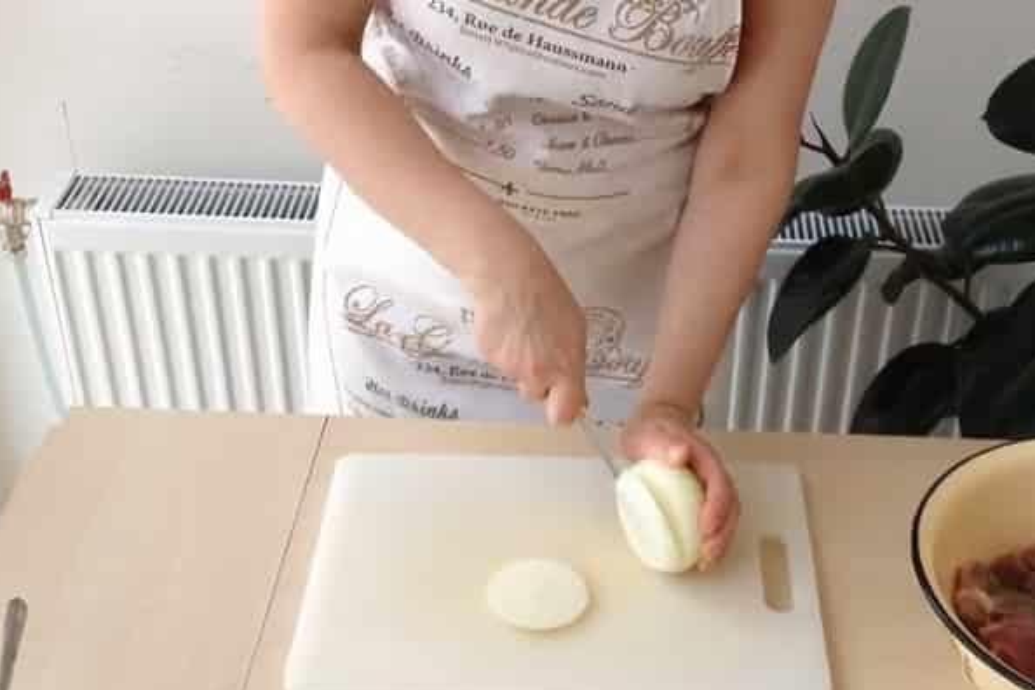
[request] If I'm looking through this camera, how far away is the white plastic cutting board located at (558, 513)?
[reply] about 1.678m
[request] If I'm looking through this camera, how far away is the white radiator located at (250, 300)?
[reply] about 2.395m
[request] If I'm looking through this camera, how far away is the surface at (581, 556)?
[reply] about 1.642m
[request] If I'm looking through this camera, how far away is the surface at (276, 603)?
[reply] about 1.606m
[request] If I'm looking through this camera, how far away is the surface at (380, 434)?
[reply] about 1.774m
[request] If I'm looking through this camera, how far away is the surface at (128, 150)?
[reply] about 2.374m
